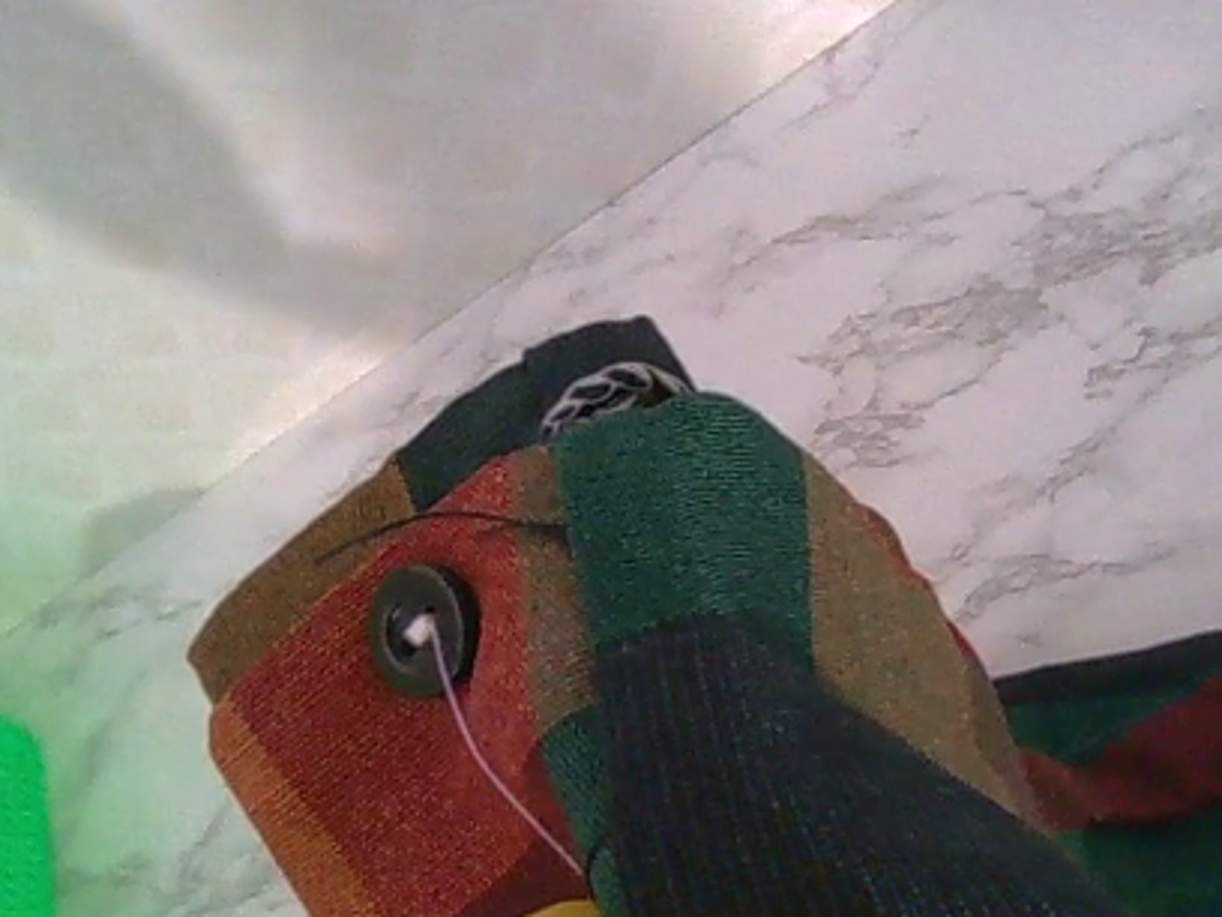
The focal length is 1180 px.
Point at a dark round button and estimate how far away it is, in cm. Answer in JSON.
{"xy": [414, 591], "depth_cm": 10.4}
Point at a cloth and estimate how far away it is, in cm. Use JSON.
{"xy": [726, 690], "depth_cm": 8.6}
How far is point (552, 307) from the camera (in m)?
0.500
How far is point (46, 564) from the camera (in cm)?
59.6
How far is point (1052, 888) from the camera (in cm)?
8.1
